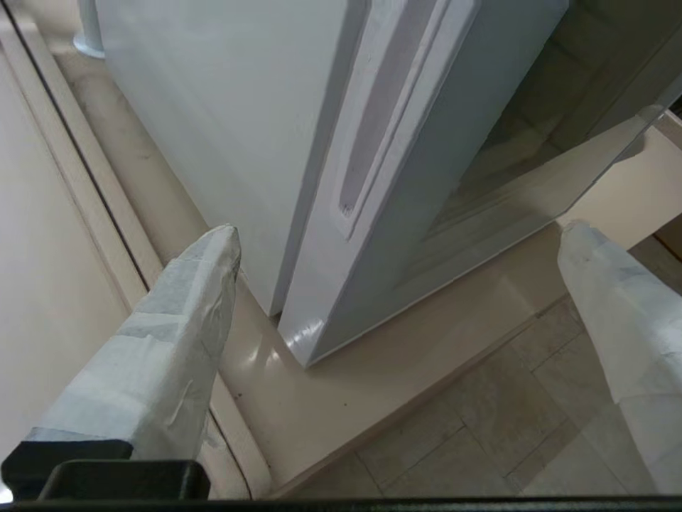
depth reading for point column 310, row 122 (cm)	21.4
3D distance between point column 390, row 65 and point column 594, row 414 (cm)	166.3
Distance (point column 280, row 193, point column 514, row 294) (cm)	32.6
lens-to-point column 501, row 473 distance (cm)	130.2
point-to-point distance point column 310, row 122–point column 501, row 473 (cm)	136.7
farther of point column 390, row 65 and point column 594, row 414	point column 594, row 414
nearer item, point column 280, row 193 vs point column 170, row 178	point column 280, row 193
